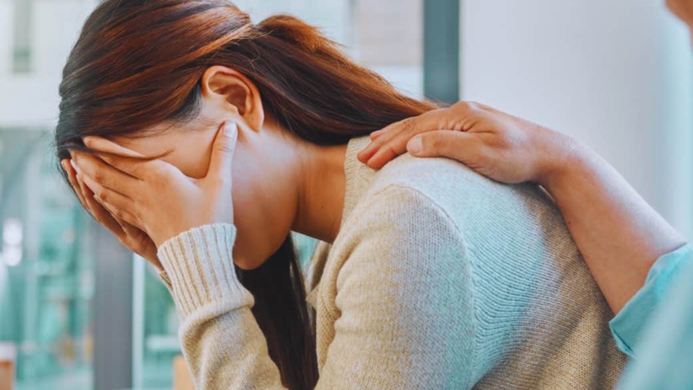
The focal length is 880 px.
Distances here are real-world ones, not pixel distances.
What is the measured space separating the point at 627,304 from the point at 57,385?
111 inches

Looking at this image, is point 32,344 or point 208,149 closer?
point 208,149

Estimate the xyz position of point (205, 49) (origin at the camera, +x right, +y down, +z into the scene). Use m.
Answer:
(-0.17, -0.17, 1.06)

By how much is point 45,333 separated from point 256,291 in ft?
7.53

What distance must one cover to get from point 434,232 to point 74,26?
2911mm

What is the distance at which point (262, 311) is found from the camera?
4.11ft

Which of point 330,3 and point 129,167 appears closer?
point 129,167

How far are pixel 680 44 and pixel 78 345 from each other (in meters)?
2.34

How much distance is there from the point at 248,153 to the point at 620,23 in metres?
2.03

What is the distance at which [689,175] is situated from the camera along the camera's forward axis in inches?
110

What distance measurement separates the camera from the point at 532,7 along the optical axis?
284cm

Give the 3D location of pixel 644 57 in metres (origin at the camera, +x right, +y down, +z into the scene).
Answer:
(0.93, -0.43, 2.76)

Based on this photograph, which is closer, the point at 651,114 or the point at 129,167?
the point at 129,167

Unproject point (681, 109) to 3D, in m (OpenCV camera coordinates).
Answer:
(1.06, -0.27, 2.79)

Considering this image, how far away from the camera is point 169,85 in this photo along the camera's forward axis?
1026 millimetres

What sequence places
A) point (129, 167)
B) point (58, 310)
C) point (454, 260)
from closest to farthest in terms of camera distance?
point (454, 260), point (129, 167), point (58, 310)

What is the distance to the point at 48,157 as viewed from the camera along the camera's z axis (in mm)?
3234

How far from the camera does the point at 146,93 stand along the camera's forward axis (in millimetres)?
1015

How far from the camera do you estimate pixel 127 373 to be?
3.09m

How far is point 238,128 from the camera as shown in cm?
107

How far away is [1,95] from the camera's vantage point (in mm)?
3379

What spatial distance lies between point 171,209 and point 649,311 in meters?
0.52

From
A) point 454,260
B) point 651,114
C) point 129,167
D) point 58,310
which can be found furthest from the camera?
point 58,310
